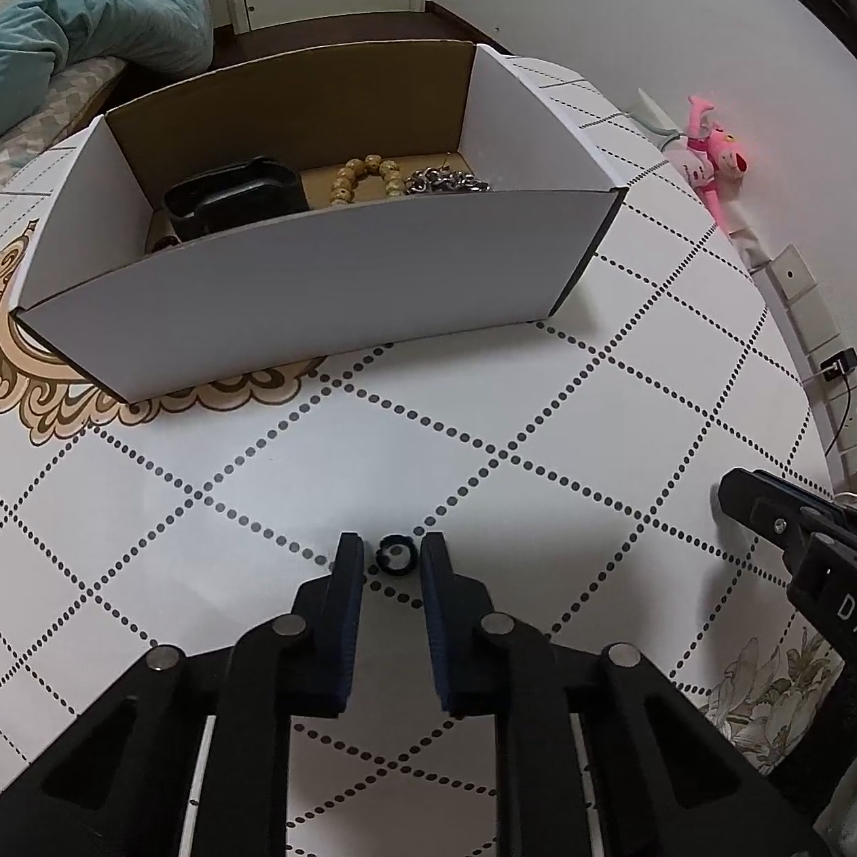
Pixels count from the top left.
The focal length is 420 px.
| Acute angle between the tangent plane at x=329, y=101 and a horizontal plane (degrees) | 86 |
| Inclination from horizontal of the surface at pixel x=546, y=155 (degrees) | 90 |
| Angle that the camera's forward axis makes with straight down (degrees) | 19 |
